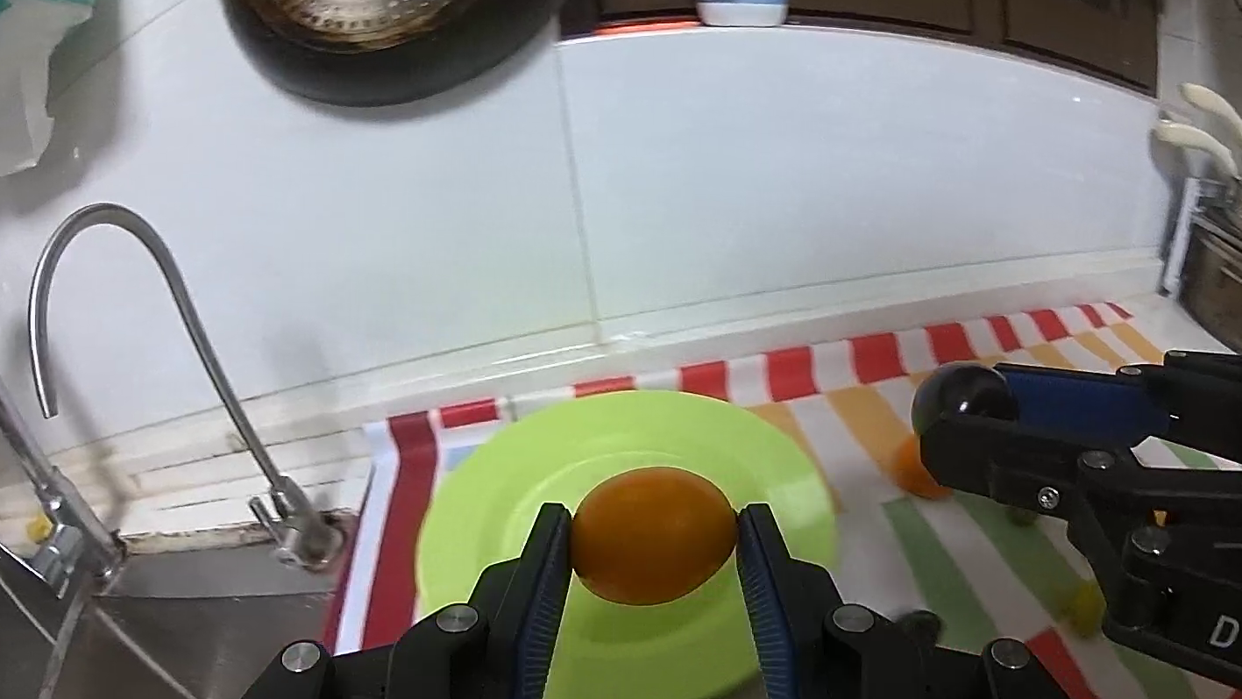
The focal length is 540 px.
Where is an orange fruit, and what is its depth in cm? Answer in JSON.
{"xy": [654, 533], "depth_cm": 11.2}
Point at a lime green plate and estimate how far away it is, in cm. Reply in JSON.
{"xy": [494, 479], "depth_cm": 30.9}
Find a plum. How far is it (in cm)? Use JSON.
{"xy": [963, 395], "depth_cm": 12.3}
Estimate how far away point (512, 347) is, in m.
0.360
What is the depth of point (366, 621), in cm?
24.1
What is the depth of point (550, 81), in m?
0.272
